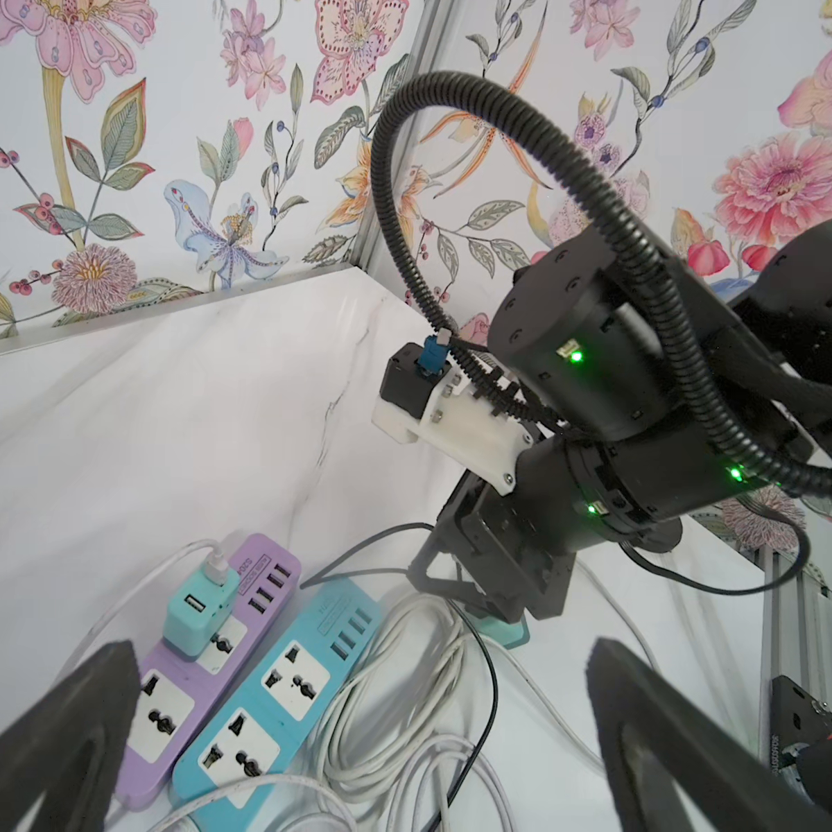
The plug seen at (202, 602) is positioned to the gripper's left.
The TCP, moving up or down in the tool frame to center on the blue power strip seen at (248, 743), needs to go 7 inches down.
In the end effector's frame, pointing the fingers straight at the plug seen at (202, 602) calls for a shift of 4 inches left and 5 inches down.
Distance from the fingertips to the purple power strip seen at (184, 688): 9 inches.
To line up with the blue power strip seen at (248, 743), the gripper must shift left.
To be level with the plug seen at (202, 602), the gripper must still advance 5 inches.
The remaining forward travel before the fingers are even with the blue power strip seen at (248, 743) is 4 inches.
